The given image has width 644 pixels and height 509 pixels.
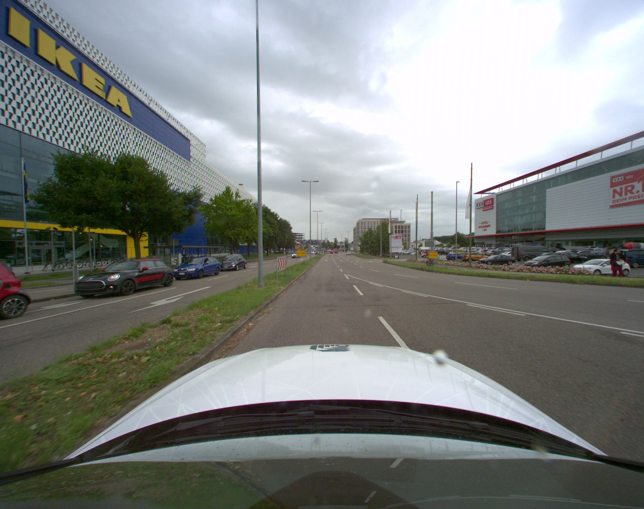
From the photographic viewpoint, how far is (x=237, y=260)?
22646mm

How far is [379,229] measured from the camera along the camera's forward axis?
6795cm

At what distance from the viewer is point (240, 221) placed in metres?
44.5

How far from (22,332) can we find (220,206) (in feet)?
140

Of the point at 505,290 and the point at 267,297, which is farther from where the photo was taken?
the point at 505,290

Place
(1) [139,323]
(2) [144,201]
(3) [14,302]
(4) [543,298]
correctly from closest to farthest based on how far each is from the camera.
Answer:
(1) [139,323]
(3) [14,302]
(4) [543,298]
(2) [144,201]

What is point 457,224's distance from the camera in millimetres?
40617

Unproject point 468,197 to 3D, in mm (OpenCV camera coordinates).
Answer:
(15276, -5871, 25945)

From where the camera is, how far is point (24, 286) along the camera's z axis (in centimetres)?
655

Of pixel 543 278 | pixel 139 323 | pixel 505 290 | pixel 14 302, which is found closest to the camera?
pixel 139 323

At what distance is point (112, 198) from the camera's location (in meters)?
18.4

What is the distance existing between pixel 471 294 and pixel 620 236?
86715mm

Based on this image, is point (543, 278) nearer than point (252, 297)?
No

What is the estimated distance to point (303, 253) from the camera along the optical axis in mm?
24098

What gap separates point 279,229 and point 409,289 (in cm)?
7040

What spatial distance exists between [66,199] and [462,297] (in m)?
26.6

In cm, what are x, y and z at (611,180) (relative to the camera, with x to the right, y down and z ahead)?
(7436, -1871, 6292)

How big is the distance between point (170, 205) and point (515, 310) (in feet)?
84.0

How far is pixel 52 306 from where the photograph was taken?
7.82 metres

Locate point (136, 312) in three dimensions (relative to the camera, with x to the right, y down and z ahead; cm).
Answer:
(-510, 158, 645)

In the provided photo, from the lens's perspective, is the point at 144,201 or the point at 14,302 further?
the point at 144,201

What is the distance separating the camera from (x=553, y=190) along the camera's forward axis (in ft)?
259

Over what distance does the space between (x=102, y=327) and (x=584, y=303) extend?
41.3 feet
